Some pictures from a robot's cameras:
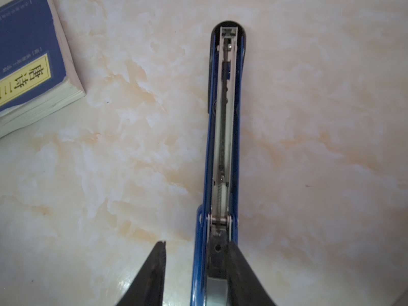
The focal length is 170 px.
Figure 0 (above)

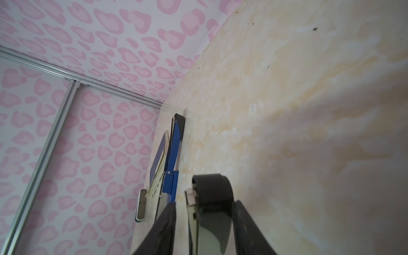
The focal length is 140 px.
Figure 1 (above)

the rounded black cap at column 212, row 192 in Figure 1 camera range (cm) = 9.8
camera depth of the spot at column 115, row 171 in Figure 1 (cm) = 70.7
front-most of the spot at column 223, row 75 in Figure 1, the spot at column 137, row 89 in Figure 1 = spot at column 223, row 75 in Figure 1
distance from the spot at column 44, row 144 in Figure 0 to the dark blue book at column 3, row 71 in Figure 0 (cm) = 7.5
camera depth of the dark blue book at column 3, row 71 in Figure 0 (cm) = 15.1
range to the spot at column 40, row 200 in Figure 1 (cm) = 56.8
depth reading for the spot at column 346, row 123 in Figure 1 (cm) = 9.8
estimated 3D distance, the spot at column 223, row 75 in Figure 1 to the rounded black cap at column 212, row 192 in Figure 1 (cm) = 20.9
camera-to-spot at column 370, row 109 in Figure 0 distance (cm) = 15.1
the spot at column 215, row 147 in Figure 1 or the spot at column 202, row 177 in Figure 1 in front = spot at column 202, row 177 in Figure 1
